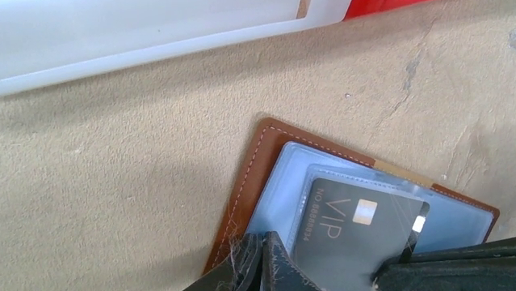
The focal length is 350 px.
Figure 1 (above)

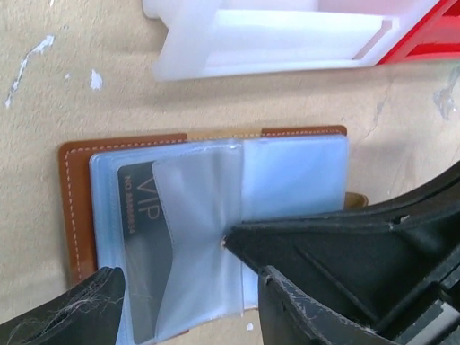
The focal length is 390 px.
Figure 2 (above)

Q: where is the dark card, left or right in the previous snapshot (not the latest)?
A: Right.
